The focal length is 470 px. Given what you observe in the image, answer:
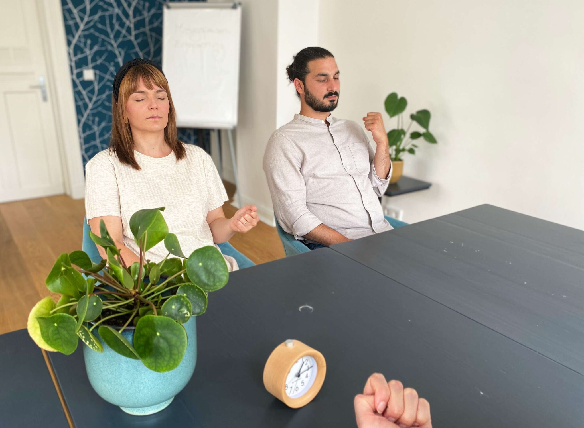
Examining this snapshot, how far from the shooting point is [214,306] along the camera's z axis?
109 cm

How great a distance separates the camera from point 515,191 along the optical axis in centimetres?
255

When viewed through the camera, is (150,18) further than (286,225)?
Yes

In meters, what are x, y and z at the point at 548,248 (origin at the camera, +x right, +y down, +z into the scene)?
(0.83, 0.11, 1.52)

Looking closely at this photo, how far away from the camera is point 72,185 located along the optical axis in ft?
14.5

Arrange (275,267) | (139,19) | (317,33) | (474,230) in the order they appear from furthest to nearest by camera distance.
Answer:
(139,19) → (317,33) → (474,230) → (275,267)

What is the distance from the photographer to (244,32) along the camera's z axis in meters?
3.87

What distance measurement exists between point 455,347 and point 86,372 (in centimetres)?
71

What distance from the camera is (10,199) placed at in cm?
435

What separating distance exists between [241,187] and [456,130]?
213cm

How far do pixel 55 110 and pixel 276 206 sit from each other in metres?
3.25

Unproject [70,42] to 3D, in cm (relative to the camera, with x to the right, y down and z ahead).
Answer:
(-194, -150, 412)

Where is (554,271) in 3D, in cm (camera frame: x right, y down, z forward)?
(75, 16, 134)

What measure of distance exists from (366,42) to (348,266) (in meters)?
2.29

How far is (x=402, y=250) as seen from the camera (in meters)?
1.47

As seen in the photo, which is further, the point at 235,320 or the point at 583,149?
the point at 583,149

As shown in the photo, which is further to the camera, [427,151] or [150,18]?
[150,18]

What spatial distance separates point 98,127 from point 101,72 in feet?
1.64

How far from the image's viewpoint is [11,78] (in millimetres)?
4082

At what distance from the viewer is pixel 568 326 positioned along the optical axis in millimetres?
1057

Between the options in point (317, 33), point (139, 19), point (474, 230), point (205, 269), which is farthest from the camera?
point (139, 19)

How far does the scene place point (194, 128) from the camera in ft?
15.9

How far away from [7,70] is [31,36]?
0.36m
